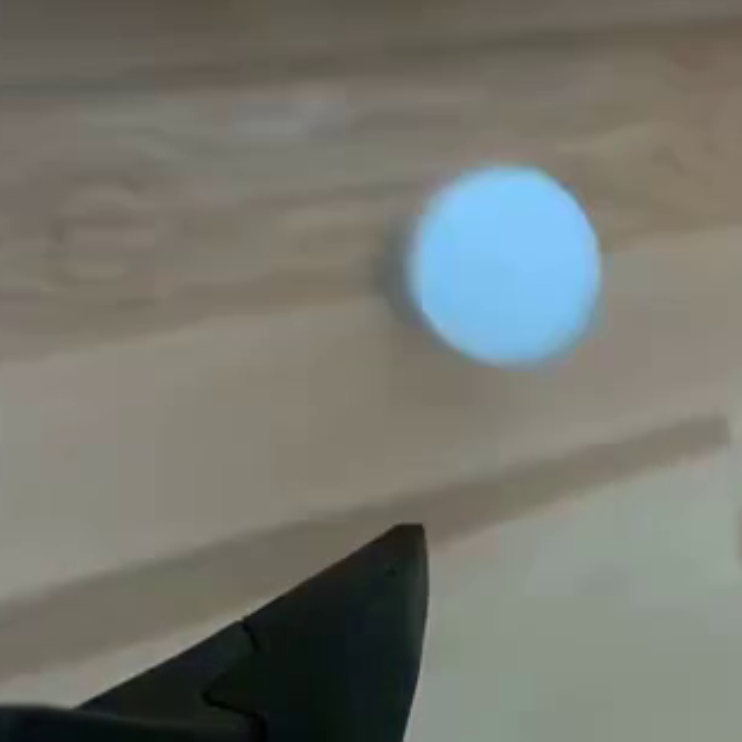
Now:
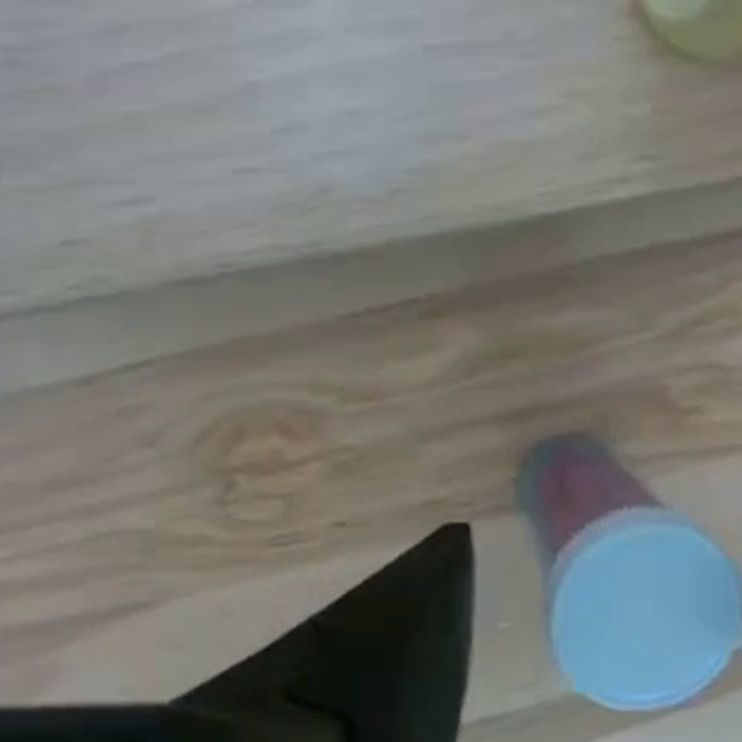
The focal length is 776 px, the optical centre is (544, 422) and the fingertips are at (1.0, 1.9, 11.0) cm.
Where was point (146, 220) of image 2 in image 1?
out of view
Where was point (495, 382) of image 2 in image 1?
[355, 153]
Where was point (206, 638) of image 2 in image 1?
[37, 407]
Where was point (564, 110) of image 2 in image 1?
out of view
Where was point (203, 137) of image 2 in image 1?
out of view
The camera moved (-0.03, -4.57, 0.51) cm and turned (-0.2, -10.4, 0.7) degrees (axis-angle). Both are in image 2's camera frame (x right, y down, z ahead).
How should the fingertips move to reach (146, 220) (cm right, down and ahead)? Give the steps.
Match in image 1: out of view, so can't triangulate
Estimated depth ≈ 9.7 cm
Right of the camera = (x - centre x) * depth / focal length = (146 - 544) * 9.7 / 776 = -5.0 cm
Down from the camera = (y - centre y) * depth / focal length = (220 - 422) * 9.7 / 776 = -2.5 cm
From the fingertips = (right, down, depth) - fingertips = (-5.0, -2.5, 9.7) - (1.0, 1.9, 11.0) = (-6.0, -4.4, -1.3) cm
Between the fingers? no
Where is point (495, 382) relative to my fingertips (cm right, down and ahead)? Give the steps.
Match in image 1: (355, 153)
Lens distortion: small
Corrected for the turn = (355, 153) rotated by (0.2, 10.4, -0.7) degrees = (496, 159)
Parallax in y = 159 - 382 = -223 px
Pixels from centre = 159 - 422 = -263 px
Depth = (focal length * move down - pixels from centre * move ahead) / parallax = (776 * (-4.57) - (-263) * 0.51) / (-223) = (-3546.32 - (-134.13)) / (-223) = -3412.19 / (-223) = 15.3 cm
Right of the camera = (x - centre x) * depth / focal length = (495 - 544) * 15.3 / 776 = -1.0 cm
Down from the camera = (y - centre y) * depth / focal length = (382 - 422) * 15.3 / 776 = -0.8 cm
From the fingertips = (right, down, depth) - fingertips = (-1.0, -0.8, 15.3) - (1.0, 1.9, 11.0) = (-2.0, -2.7, 4.3) cm
Between the fingers? no
